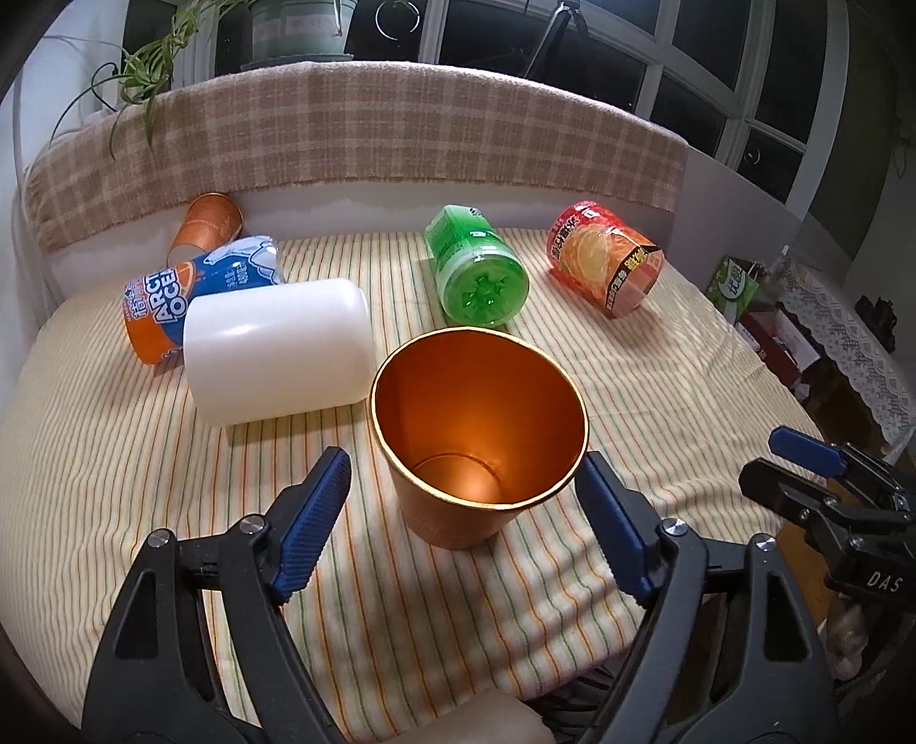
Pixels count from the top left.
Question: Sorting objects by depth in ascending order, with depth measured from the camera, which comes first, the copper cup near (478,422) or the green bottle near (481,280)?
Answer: the copper cup

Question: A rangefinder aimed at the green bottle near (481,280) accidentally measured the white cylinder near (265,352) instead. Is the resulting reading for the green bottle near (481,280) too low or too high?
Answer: too low

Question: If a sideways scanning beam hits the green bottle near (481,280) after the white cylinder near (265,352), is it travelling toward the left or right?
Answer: right

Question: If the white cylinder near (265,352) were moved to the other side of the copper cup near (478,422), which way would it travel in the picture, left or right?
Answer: right

